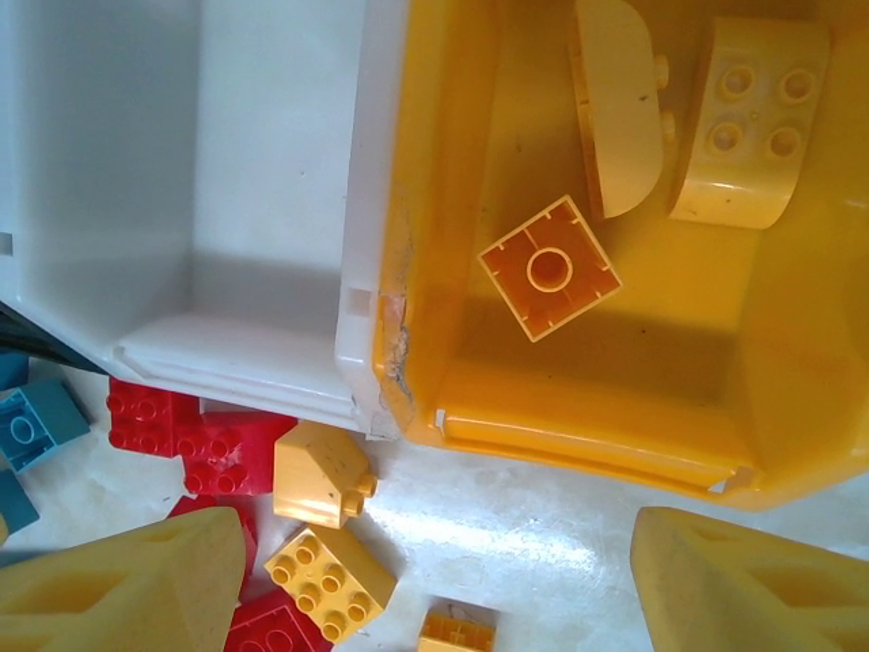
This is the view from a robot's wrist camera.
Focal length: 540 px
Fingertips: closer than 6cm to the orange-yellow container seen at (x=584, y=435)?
Nope.
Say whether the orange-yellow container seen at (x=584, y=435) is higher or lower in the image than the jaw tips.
Higher.
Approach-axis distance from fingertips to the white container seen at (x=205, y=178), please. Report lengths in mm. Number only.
160
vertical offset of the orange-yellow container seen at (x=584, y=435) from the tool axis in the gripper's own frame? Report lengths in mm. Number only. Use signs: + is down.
29
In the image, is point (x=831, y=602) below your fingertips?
Yep.
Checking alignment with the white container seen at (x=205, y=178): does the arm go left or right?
left
